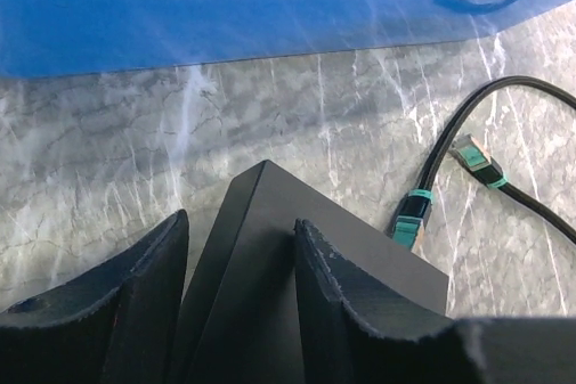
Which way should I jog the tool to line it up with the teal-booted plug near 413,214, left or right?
right
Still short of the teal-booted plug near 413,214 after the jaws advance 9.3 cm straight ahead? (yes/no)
no
